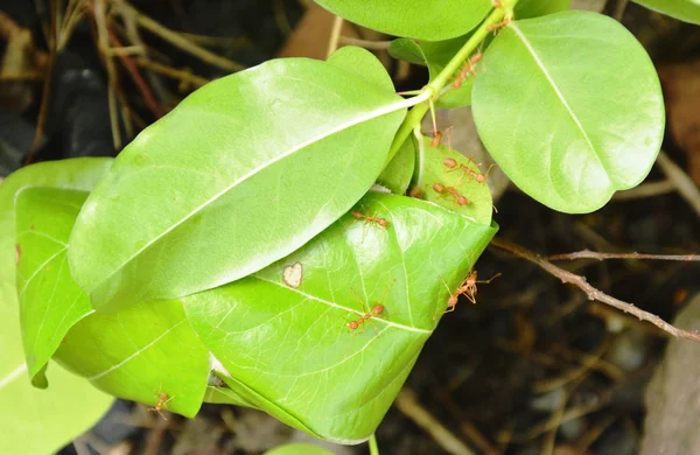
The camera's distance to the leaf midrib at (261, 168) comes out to 19 centimeters.
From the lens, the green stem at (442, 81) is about 21 centimeters away.
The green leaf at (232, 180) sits 19 centimeters from the camera.
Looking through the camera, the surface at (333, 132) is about 20 centimeters away.
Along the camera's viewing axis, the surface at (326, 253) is 20 centimeters out.
